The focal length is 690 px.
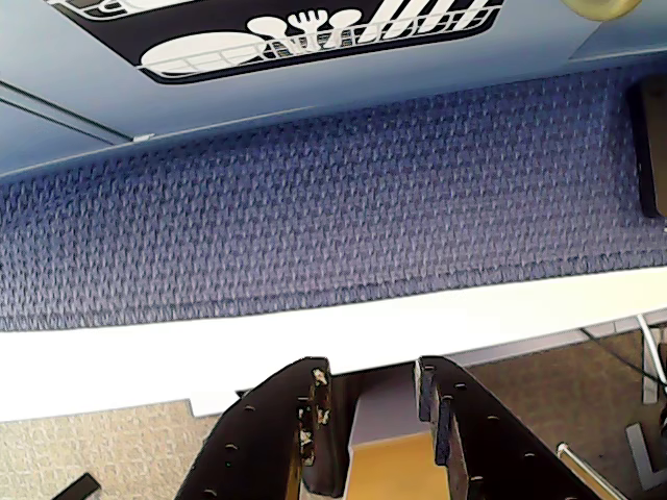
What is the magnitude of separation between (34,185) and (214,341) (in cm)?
13.1

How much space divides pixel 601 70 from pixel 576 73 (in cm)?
1.3

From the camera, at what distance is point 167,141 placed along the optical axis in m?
0.356

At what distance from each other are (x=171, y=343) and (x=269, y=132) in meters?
0.137

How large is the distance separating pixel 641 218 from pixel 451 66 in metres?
0.133

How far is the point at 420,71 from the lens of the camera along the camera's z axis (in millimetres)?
311

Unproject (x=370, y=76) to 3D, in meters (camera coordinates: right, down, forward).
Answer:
(0.006, -0.078, 0.309)

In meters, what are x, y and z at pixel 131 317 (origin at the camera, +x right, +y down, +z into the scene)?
(-0.122, 0.038, 0.366)

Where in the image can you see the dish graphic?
(314, 31)

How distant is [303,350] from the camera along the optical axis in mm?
393

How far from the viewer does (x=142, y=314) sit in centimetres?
36.6

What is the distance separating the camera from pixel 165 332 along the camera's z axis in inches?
15.43

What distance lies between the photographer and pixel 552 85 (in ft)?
1.136

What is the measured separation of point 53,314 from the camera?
36.4 cm

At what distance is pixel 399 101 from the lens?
0.350 meters
